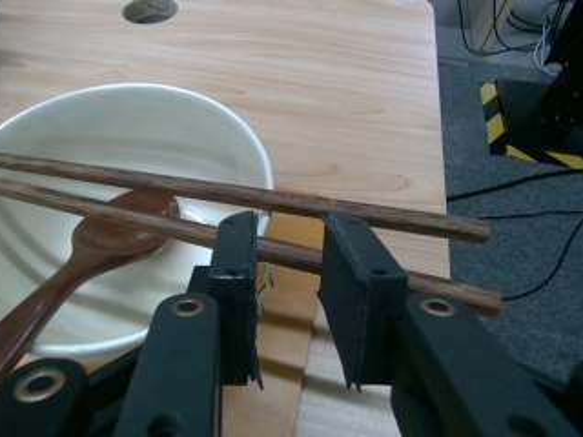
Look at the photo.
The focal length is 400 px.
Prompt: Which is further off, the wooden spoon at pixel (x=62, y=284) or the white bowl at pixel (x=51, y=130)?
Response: The white bowl

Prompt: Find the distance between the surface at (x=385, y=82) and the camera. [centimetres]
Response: 29.9 centimetres

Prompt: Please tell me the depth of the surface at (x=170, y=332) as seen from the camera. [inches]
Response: 2.4 inches

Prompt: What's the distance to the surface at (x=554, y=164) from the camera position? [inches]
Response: 44.6 inches

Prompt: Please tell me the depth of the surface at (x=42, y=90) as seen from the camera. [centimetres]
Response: 27.3 centimetres

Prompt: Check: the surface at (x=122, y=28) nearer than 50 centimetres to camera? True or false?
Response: True

